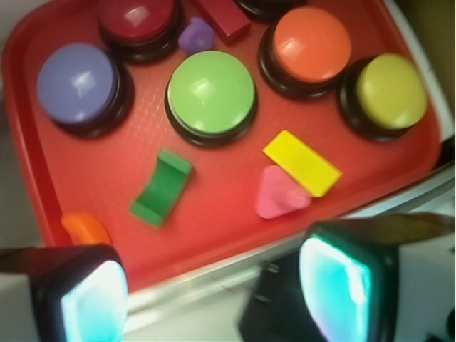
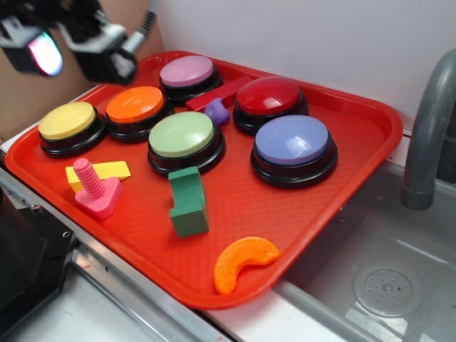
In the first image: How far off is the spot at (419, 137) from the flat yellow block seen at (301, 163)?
About 157 millimetres, straight-line.
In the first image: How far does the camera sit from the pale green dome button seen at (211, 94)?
The depth is 211 millimetres.
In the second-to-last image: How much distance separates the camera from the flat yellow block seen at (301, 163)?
About 221 millimetres.
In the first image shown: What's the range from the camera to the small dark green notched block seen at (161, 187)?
The depth is 224 millimetres.
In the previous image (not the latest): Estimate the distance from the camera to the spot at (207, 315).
Approximately 222 millimetres.
